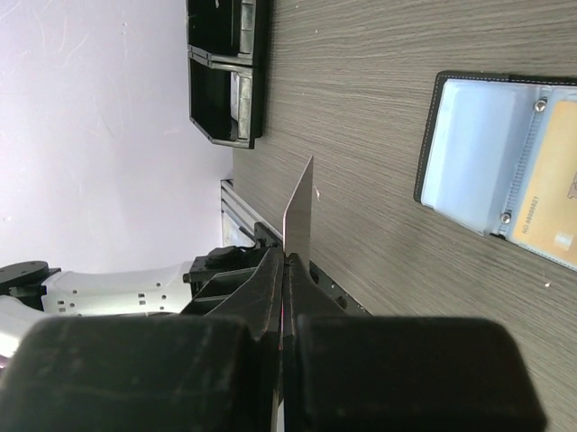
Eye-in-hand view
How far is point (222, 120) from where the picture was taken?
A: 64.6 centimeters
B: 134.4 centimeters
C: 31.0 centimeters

A

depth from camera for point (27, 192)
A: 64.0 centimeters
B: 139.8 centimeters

A

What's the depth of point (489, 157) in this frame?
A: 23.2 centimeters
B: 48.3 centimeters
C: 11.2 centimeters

A

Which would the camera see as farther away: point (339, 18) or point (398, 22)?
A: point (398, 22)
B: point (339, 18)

B

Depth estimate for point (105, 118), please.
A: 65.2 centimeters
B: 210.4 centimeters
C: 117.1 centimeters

A

